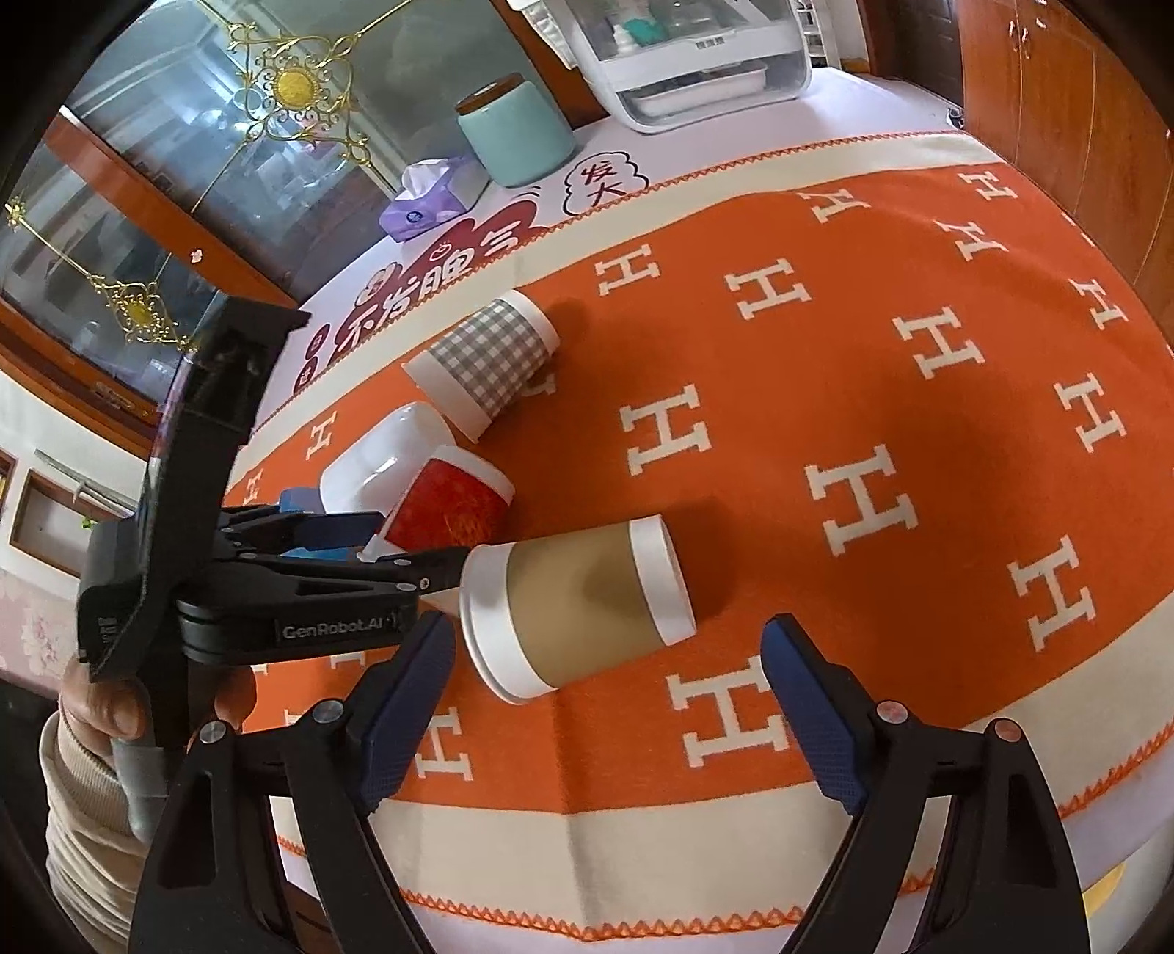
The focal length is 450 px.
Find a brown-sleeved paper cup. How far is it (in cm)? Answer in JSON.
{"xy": [552, 610], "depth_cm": 17.0}
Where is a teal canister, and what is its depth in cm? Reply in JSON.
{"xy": [515, 130], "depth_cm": 37.9}
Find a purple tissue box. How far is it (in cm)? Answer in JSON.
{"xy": [442, 190], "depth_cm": 44.8}
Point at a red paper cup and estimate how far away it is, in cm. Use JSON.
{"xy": [458, 501], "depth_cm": 23.0}
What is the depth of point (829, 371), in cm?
22.1
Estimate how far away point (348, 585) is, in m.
0.132
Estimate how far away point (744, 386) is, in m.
0.239
